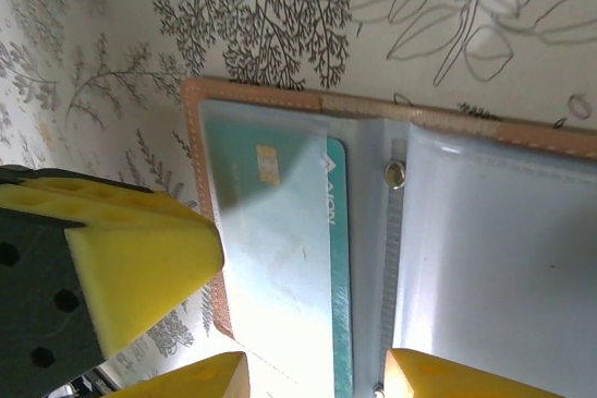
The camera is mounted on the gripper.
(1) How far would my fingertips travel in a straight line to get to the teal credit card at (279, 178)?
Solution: 5.3 cm
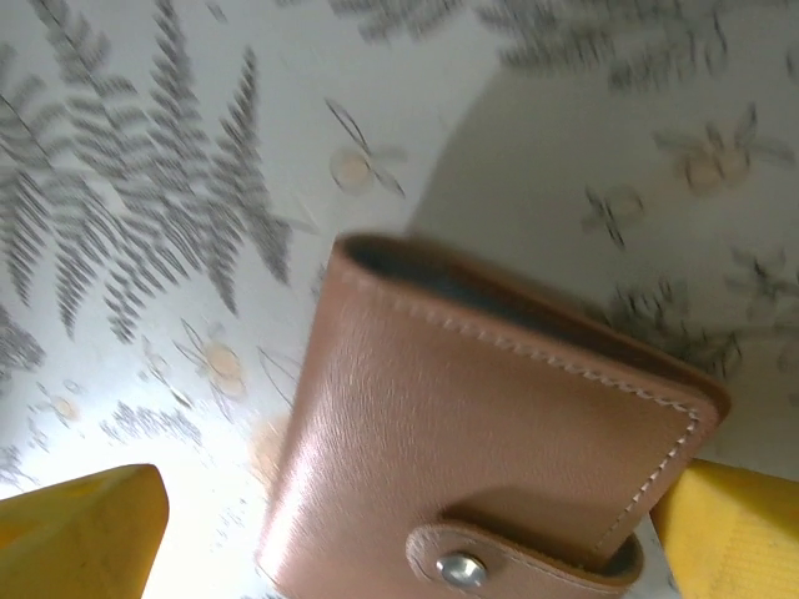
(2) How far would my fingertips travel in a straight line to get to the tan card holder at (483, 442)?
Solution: 1.9 cm
